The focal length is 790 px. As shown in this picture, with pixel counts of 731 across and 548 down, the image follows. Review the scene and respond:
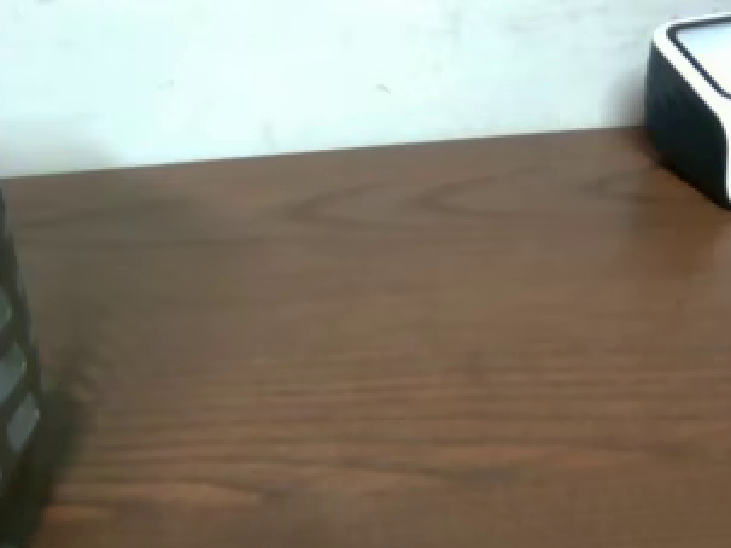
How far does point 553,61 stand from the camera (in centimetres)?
58.0

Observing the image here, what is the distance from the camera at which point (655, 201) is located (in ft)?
1.612

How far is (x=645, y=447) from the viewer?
31.1cm

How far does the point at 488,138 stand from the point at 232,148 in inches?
7.65

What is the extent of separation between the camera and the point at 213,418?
1.141 feet

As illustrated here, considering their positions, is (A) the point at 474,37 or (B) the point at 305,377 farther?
(A) the point at 474,37

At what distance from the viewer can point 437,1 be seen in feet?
1.824

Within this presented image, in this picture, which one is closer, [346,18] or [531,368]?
[531,368]

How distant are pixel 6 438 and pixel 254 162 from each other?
0.343 m

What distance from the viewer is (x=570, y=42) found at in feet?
1.881

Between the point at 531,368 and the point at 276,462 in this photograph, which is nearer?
the point at 276,462

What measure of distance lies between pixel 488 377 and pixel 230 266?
0.584 ft

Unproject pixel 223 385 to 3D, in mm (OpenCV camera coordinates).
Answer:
(-66, 52, 369)

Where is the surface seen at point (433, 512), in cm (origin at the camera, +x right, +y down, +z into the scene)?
(2.6, 9.1, 29.2)

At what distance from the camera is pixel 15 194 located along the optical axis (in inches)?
22.49

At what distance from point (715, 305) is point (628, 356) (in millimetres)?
67

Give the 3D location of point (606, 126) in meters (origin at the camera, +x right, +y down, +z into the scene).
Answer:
(0.188, -0.114, 0.605)

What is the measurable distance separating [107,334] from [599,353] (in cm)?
24.9

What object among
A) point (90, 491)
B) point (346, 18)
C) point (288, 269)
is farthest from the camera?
point (346, 18)

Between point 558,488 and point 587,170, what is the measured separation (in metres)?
0.296

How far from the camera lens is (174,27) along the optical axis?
0.563 meters

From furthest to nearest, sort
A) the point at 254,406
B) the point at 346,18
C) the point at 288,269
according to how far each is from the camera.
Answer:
the point at 346,18, the point at 288,269, the point at 254,406

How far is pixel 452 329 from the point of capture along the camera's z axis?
391mm
